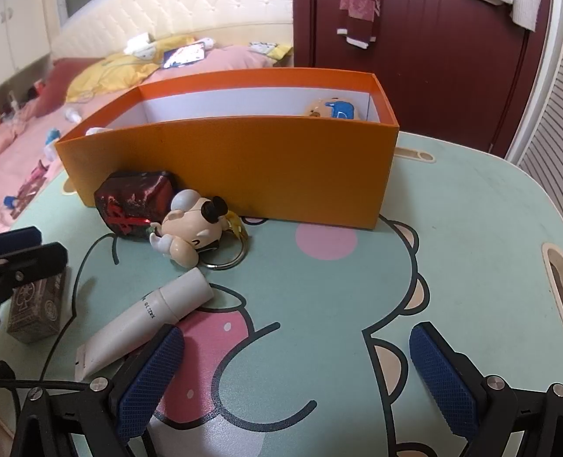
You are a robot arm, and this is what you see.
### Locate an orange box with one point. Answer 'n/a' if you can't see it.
(253, 169)

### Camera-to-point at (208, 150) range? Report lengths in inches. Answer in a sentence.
It's about 5.4 inches away.

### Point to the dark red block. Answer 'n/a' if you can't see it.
(133, 202)

